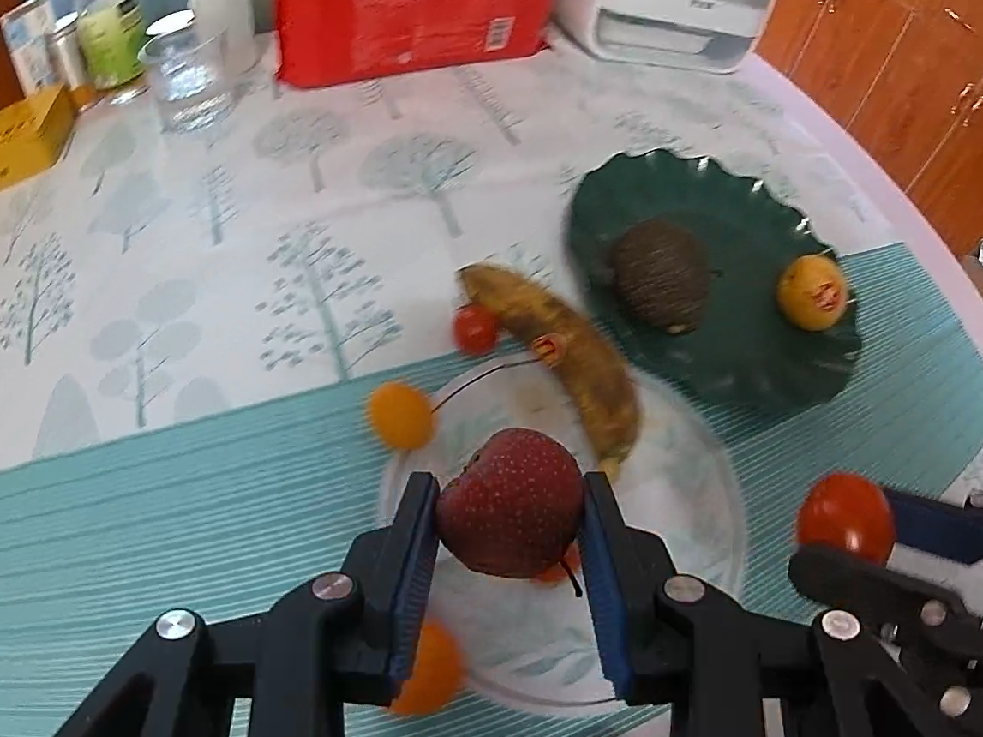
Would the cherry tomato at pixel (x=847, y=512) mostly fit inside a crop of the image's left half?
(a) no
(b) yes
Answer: a
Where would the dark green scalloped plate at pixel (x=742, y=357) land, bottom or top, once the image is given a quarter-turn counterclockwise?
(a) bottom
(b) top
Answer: b
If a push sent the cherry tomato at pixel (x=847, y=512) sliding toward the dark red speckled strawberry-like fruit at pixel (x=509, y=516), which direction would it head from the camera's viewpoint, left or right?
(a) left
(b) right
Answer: a
